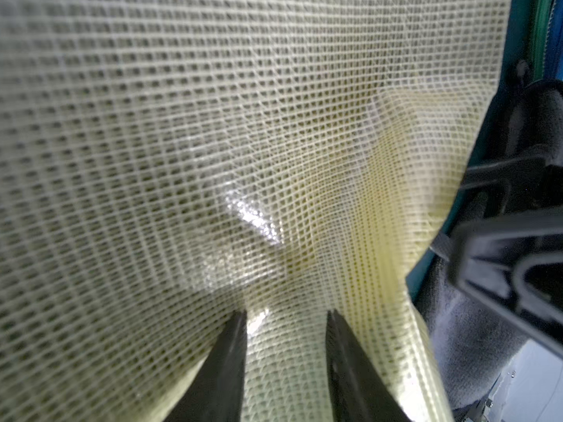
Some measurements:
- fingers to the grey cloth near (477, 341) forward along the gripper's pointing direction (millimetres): 66
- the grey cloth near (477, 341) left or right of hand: right
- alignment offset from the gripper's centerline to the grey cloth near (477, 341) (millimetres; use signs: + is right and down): 145, 105
